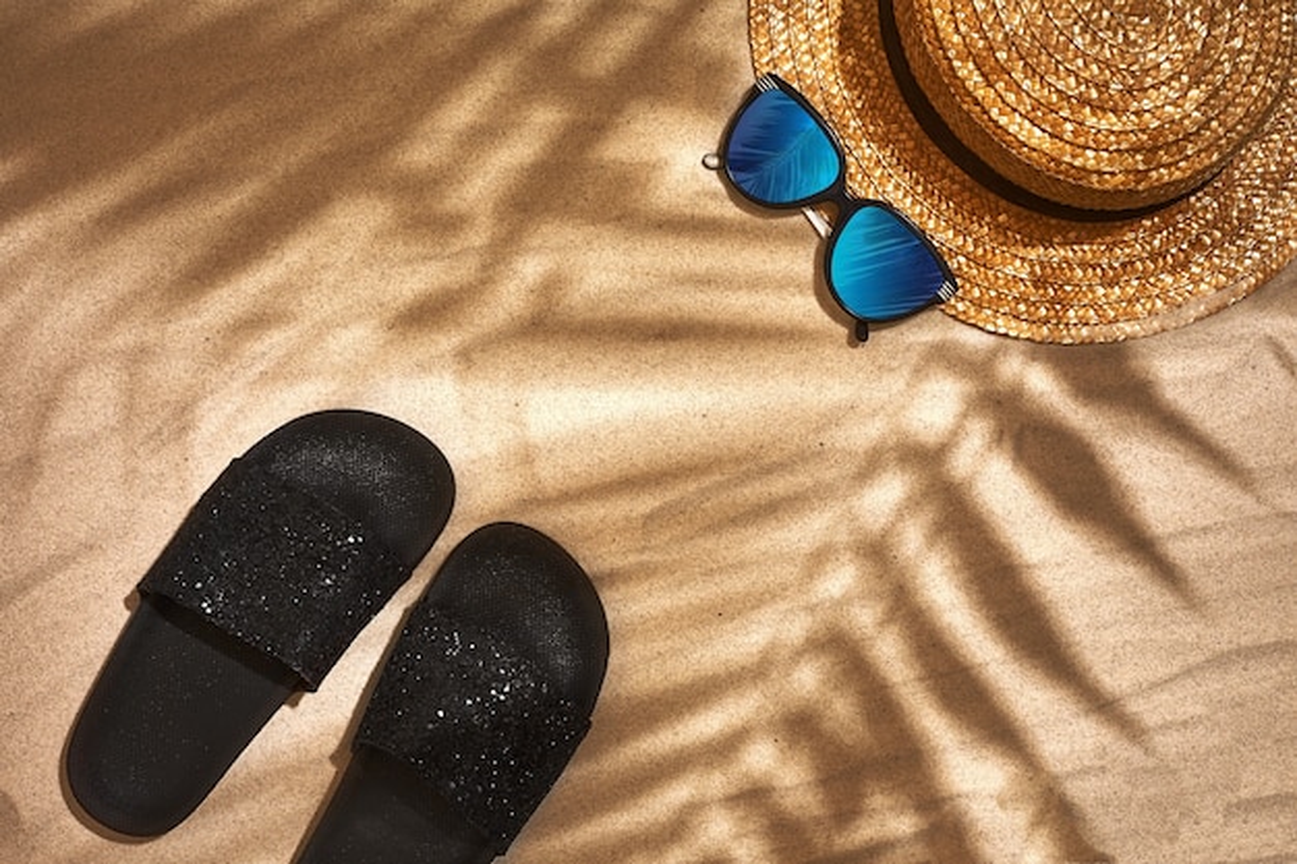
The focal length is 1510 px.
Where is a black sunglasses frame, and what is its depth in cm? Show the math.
Pixel: (831, 197)
Endpoints: (744, 98), (923, 307)
Size in the image = √((923 - 744)² + (307 - 98)²) = 275 px
Actual size ≈ 13.8 cm
Distance from the camera = focal length × actual size / size in the image = 1510 × 13.8 / 275 = 75.8 cm
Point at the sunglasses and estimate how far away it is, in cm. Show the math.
Pixel: (817, 177)
Endpoints: (742, 104), (920, 307)
Size in the image = √((920 - 742)² + (307 - 104)²) = 270 px
Actual size ≈ 13.7 cm
Distance from the camera = focal length × actual size / size in the image = 1510 × 13.7 / 270 = 76.6 cm
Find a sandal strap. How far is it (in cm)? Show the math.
Pixel: (276, 570)
Endpoints: (177, 531), (380, 608)
Size in the image = √((380 - 177)² + (608 - 531)²) = 217 px
Actual size ≈ 11.1 cm
Distance from the camera = focal length × actual size / size in the image = 1510 × 11.1 / 217 = 77.2 cm
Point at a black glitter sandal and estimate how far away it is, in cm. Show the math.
Pixel: (251, 610)
Endpoints: (85, 813), (400, 423)
Size in the image = √((400 - 85)² + (813 - 423)²) = 501 px
Actual size ≈ 26.0 cm
Distance from the camera = focal length × actual size / size in the image = 1510 × 26.0 / 501 = 78.4 cm
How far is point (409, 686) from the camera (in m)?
0.765
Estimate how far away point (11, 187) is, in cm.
79.4
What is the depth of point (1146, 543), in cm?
81.4
